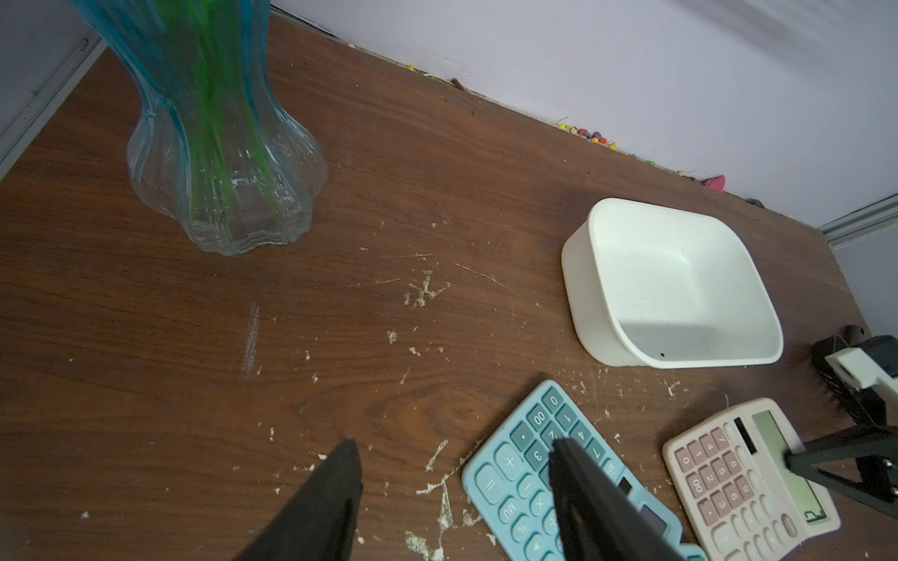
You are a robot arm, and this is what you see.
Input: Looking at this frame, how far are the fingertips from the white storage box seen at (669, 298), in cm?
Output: 39.3 centimeters away.
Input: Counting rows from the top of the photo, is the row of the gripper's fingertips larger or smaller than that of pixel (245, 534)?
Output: The row number is smaller for the gripper's fingertips.
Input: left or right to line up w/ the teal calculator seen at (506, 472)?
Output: That's right.
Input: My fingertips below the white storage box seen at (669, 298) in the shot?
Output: Yes.
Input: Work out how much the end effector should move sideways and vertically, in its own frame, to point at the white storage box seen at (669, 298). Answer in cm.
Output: You'd move 26.5 centimeters to the right and 10.8 centimeters down.
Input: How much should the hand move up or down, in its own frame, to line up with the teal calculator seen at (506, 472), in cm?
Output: The up/down offset of the teal calculator seen at (506, 472) from the tool axis, in the gripper's frame, is 14.5 centimeters down.
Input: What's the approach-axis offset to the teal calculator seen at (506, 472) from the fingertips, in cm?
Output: 8.9 centimeters from the fingertips.
